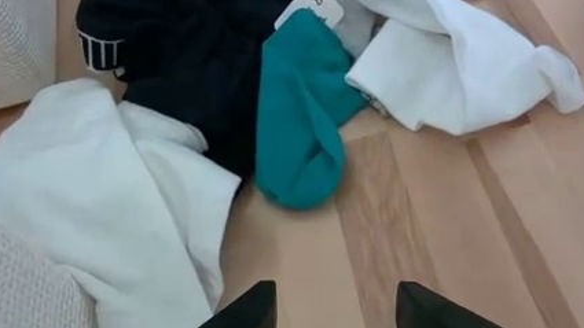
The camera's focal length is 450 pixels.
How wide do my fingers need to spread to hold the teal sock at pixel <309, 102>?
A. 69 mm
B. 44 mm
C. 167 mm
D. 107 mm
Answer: A.
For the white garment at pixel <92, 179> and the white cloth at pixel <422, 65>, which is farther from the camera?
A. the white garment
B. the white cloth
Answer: B.
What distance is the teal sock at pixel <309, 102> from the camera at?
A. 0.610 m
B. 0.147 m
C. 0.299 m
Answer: C.
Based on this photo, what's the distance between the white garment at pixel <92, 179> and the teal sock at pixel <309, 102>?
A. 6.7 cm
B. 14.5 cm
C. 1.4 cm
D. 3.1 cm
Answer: B.
